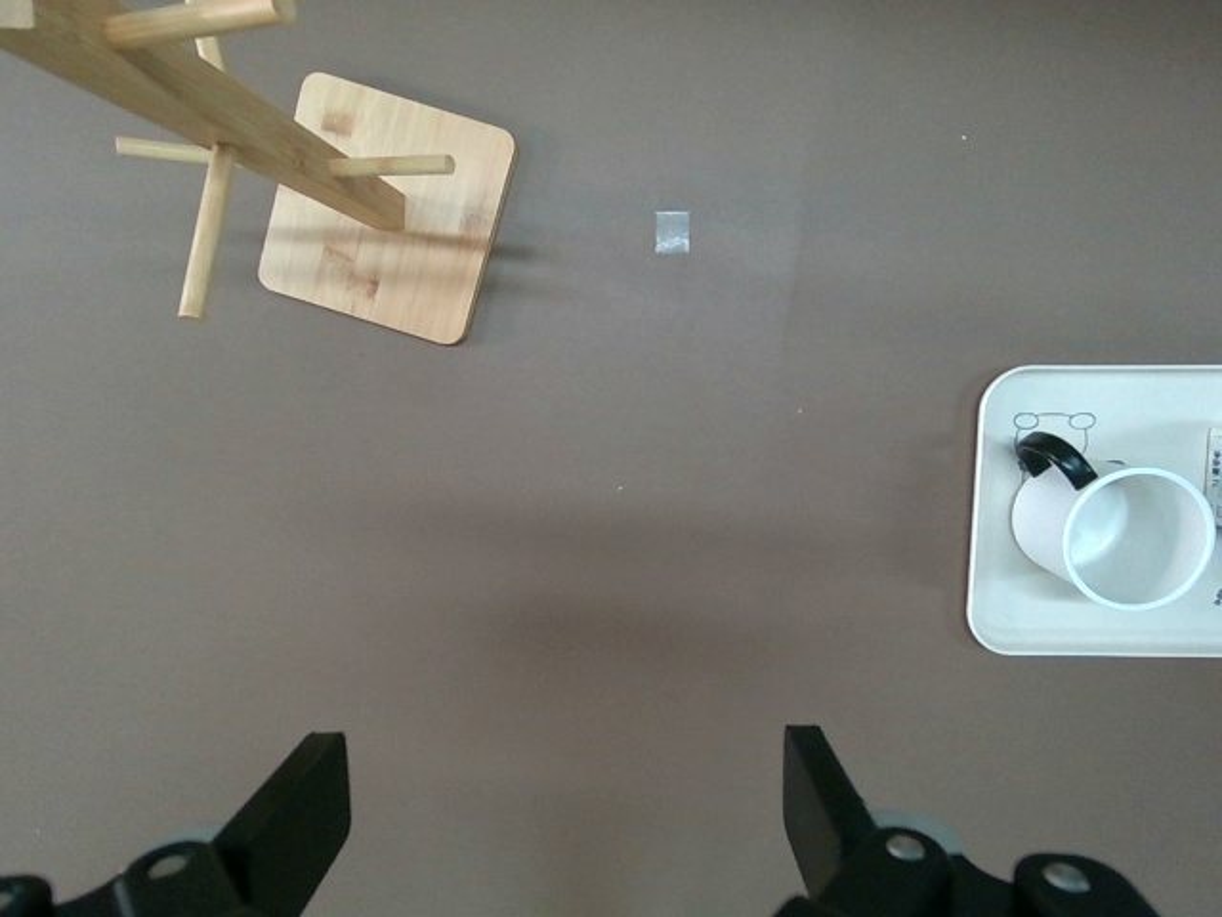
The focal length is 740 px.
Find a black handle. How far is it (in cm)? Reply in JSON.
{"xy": [1041, 449], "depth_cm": 49.6}
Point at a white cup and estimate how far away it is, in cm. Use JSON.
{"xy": [1127, 533], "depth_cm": 55.2}
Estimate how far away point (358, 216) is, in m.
0.495
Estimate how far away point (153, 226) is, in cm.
55.5
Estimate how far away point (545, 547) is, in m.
0.572
